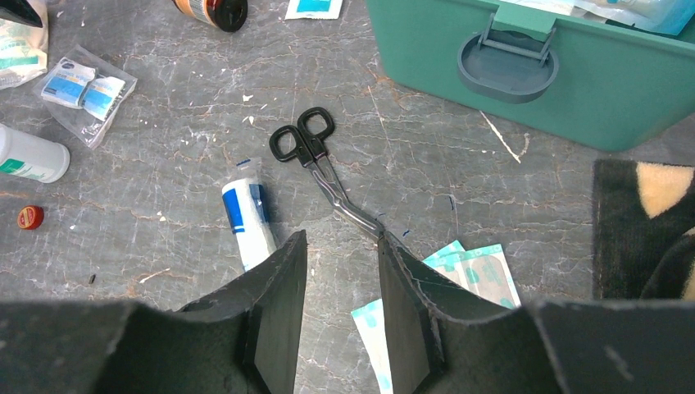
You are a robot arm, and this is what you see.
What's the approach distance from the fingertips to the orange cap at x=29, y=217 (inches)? 5.4
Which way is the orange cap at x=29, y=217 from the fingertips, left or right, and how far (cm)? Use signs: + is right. -33.4
